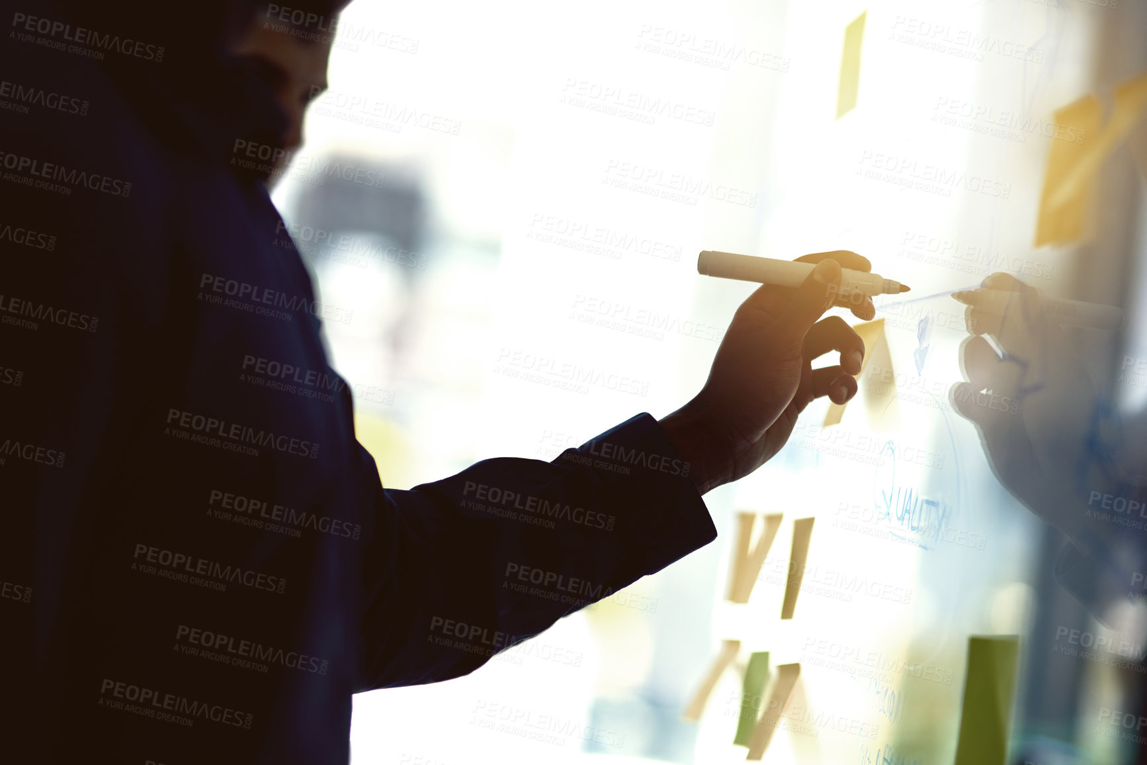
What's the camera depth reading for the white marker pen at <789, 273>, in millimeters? Approximately 592 millimetres.
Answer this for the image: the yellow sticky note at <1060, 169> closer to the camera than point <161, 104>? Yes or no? No.
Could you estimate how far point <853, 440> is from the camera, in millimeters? Around 701 millimetres.
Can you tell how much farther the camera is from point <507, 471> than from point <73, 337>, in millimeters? My estimate is 204 millimetres.
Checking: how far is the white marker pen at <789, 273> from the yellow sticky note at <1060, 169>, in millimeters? ~177 millimetres
